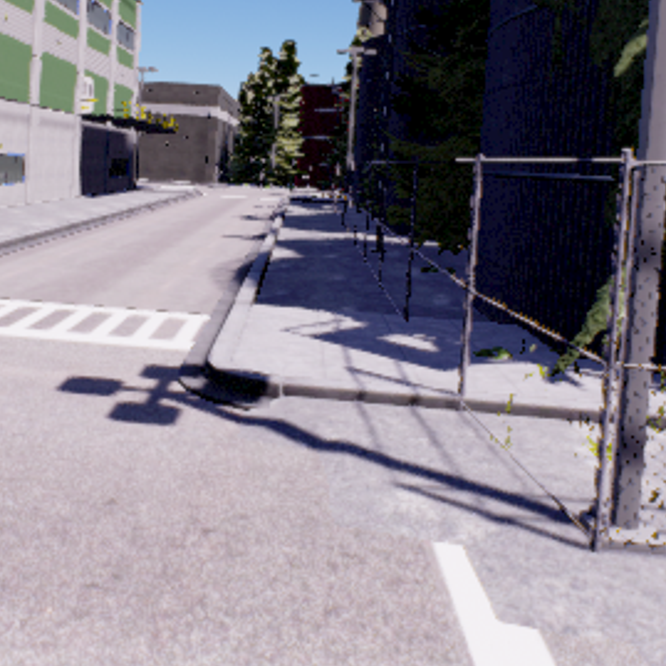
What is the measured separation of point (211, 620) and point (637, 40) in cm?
938

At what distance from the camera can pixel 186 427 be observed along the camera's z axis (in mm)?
9096

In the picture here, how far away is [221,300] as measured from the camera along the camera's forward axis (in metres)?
16.6

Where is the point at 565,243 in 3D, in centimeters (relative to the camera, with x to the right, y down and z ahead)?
(385, -162, 1400)

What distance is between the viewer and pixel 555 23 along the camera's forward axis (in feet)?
45.3

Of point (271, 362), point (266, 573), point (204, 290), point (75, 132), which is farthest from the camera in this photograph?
point (75, 132)

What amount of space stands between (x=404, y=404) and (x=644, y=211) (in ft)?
14.4

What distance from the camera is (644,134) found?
6.60 metres

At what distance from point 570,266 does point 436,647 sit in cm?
947

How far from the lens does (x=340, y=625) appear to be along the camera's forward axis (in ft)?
18.8

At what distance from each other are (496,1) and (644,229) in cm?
1182

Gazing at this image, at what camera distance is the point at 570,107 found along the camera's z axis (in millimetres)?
13649

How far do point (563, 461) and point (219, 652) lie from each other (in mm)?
4836

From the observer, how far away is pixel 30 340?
12173mm

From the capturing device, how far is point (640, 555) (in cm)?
702

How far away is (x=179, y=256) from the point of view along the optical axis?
23.7 meters

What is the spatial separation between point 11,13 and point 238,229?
14762 millimetres

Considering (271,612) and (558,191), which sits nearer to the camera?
(271,612)

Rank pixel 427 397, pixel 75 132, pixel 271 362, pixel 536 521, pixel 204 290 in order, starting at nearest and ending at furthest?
1. pixel 536 521
2. pixel 427 397
3. pixel 271 362
4. pixel 204 290
5. pixel 75 132

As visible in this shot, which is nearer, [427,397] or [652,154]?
[652,154]

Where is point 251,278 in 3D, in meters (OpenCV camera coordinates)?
(-1.96, -1.35, 18.46)

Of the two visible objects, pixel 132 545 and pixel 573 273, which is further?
pixel 573 273

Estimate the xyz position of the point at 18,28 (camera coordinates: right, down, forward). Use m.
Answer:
(-15.02, -14.52, 34.44)
